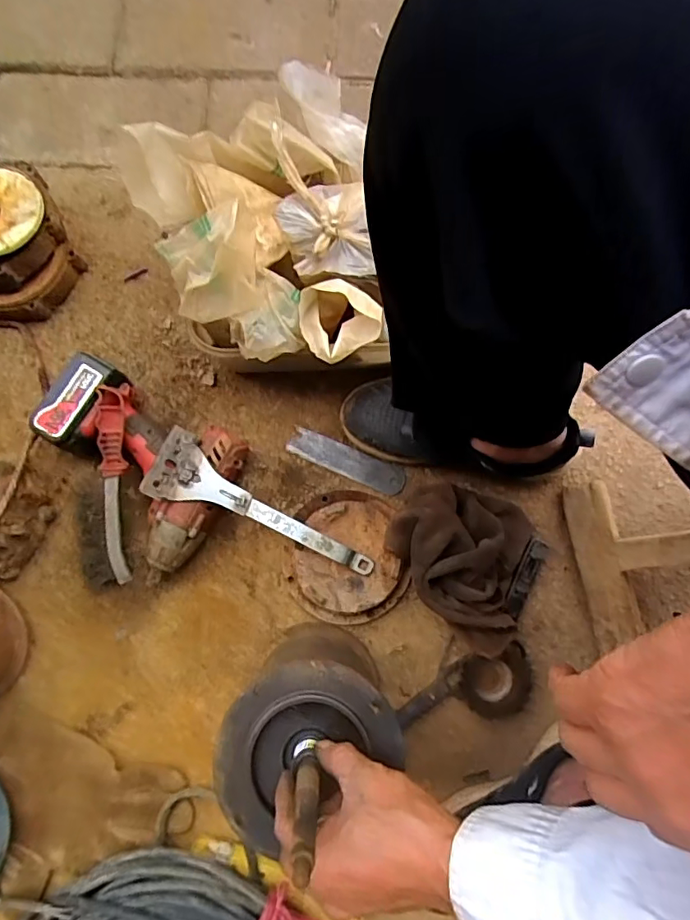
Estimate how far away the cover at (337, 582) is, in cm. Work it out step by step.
Endpoints: (346, 490), (346, 626)
Actual size ≈ 16.1 cm
Size in pixels = 626 − 490 = 136 px
Focal length ≈ 530 px
Distance = focal length × actual size ÷ size in pixels = 530 × 16.1 ÷ 136 = 62.7 cm
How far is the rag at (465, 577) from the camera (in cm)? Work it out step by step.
Endpoints: (405, 500), (525, 603)
Actual size ≈ 18.4 cm
Size in pixels = √((525 − 405)² + (603 − 500)²) = 158 px
Distance = focal length × actual size ÷ size in pixels = 530 × 18.4 ÷ 158 = 61.7 cm
